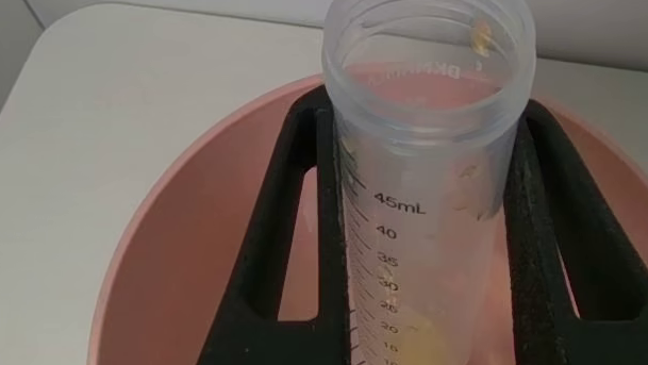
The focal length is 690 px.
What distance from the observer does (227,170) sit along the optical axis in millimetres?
191

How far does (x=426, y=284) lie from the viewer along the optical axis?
5.26 inches

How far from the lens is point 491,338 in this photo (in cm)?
21.6

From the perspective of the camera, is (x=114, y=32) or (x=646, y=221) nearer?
(x=646, y=221)

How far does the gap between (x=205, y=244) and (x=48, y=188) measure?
9.7 centimetres

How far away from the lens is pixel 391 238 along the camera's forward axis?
12.5 cm

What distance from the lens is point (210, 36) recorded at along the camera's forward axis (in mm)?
282

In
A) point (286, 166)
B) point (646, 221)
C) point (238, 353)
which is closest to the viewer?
point (238, 353)

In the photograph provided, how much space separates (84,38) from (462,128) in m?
0.226

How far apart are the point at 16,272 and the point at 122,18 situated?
0.363ft

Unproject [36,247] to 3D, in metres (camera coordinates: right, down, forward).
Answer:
(-0.102, 0.023, 0.253)

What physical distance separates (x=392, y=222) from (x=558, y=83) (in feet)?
0.561

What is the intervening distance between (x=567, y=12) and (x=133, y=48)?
0.572 ft

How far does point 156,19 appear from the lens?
0.942 feet

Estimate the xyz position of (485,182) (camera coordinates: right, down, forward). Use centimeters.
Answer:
(2.7, 0.0, 11.4)

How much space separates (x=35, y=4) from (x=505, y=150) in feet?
0.848

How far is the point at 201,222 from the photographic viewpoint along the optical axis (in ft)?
0.628

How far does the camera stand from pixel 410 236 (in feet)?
0.402

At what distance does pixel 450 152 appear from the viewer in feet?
0.346

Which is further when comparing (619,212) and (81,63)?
(81,63)

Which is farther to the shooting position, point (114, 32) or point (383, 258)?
point (114, 32)

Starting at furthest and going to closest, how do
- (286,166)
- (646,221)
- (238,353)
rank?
(646,221) > (286,166) > (238,353)

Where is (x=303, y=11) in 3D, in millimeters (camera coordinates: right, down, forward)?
(-8, -71, 281)
